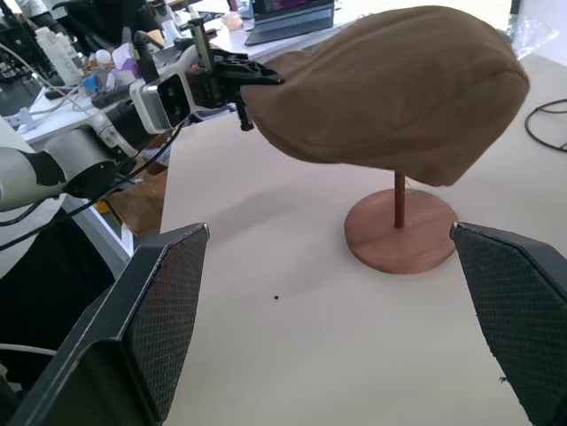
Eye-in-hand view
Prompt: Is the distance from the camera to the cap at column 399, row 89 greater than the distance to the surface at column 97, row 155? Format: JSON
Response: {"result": false}

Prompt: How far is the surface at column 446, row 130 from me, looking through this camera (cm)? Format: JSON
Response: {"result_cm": 29.0}

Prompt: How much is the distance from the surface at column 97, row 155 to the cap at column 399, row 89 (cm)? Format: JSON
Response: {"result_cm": 33.3}

